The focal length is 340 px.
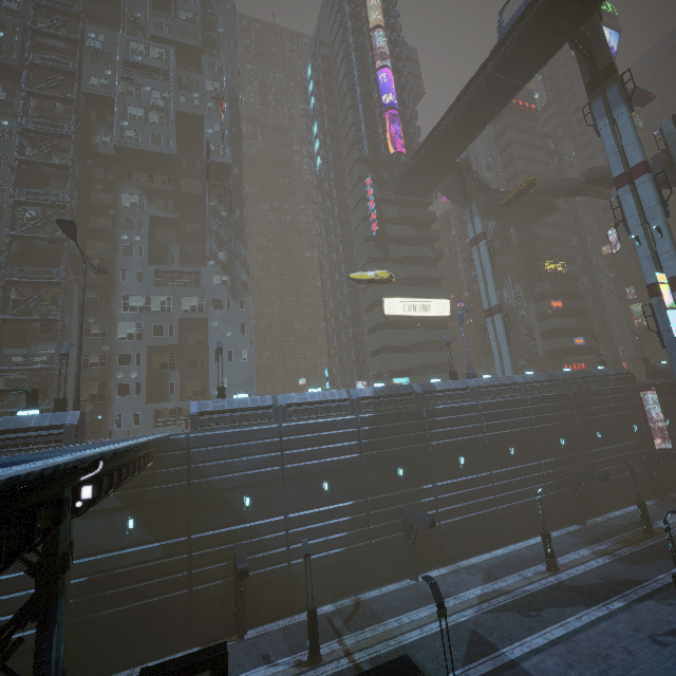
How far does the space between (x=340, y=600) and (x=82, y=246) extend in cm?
3999

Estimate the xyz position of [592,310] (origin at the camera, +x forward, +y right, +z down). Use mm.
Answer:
(62594, 47043, -5184)

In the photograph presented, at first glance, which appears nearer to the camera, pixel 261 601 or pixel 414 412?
pixel 261 601

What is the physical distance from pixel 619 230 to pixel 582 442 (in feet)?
179

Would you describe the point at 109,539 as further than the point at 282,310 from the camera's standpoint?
No

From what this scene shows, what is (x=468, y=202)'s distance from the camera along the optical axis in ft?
138

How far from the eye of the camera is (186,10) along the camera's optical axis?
1748 inches

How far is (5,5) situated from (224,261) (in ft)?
120

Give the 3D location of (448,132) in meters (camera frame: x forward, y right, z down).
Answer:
(37.50, 12.25, -22.79)

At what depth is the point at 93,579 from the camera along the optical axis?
1858 cm

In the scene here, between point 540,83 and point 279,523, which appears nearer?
point 279,523

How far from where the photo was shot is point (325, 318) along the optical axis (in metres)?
53.8

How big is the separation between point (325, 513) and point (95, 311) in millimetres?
29862

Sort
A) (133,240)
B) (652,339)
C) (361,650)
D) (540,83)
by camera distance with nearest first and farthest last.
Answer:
(361,650) → (133,240) → (652,339) → (540,83)

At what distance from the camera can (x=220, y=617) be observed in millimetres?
20359

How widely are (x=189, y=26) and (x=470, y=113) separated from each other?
3826 cm

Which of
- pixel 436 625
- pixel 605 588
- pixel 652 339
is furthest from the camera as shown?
pixel 652 339

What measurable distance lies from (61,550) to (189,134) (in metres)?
46.9

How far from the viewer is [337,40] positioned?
53.0 meters

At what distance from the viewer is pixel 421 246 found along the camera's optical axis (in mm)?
49438

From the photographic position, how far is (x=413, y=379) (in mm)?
42156

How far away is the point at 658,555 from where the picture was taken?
24.3 metres

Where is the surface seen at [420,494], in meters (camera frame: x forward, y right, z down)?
(26.47, 6.49, 12.28)
